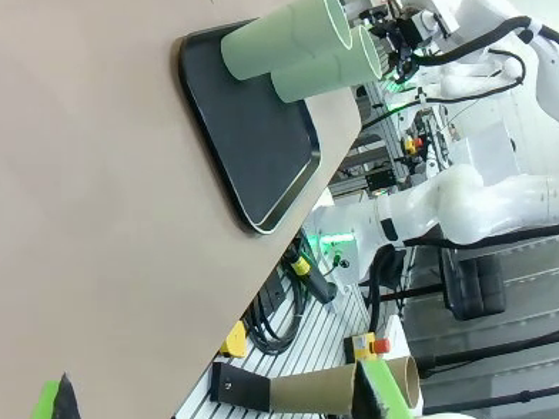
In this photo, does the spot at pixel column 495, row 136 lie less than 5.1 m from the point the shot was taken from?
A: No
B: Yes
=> B
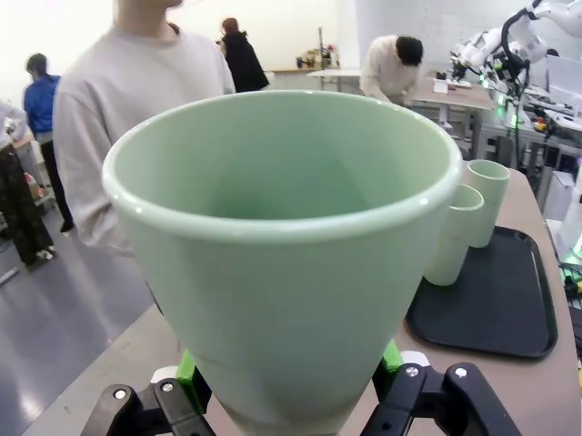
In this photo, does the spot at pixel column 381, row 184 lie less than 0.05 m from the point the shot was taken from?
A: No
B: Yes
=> A
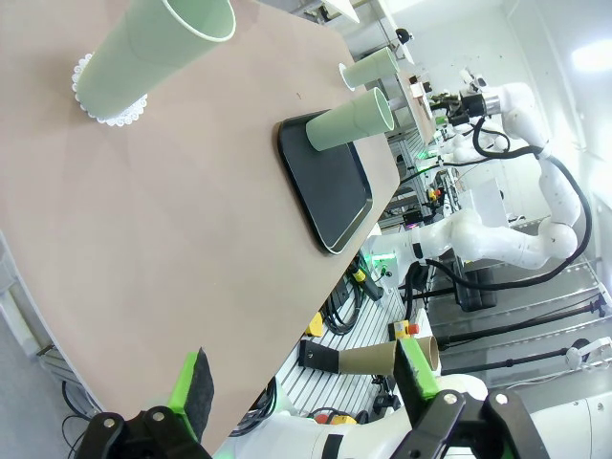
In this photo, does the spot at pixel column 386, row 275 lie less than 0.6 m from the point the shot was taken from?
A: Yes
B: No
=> B
